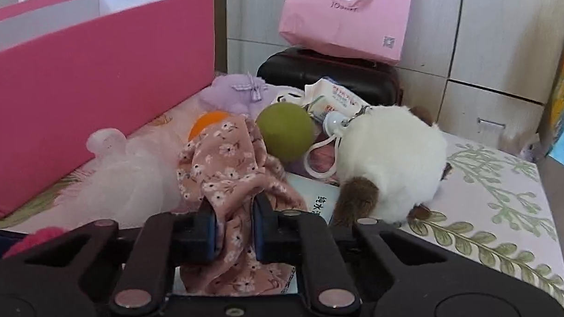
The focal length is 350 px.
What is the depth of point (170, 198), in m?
0.184
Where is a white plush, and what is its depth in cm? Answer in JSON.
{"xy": [389, 147], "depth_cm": 17.9}
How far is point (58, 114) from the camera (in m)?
0.222
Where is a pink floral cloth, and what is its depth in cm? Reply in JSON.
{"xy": [227, 165], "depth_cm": 13.3}
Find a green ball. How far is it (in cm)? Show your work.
Position in the image: (286, 126)
Opposite edges: (277, 102), (299, 158)
Size in the image = sqrt((299 - 277)^2 + (158 - 102)^2) = 60 px
Physical size: about 3.9 cm
Depth = focal length * physical size / size in the image = 350 * 3.9 / 60 = 22.8 cm
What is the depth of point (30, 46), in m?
0.187
